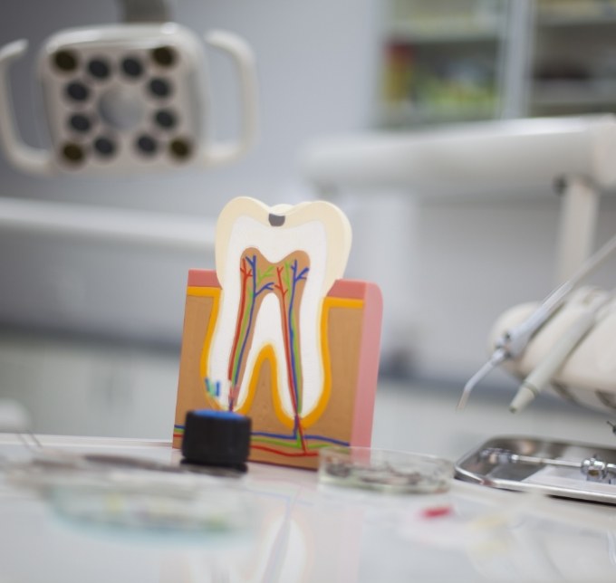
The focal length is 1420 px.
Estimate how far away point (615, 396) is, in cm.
103.9
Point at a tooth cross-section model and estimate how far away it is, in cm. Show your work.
Location: (283, 331)
Endpoints: (264, 205), (299, 465)
Apparent size = √((299 - 264)² + (465 - 205)²) = 262 px
Physical size ≈ 17.8 cm
Distance = focal length × physical size / apparent size = 1420 × 17.8 / 262 = 96.5 cm
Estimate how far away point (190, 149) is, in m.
1.533
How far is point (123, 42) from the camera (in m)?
1.470
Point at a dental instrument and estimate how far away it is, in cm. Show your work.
Location: (557, 355)
Endpoints: (512, 412), (611, 292)
Apparent size = √((611 - 512)² + (412 - 292)²) = 156 px
Physical size ≈ 11.4 cm
Distance = focal length × physical size / apparent size = 1420 × 11.4 / 156 = 103.8 cm
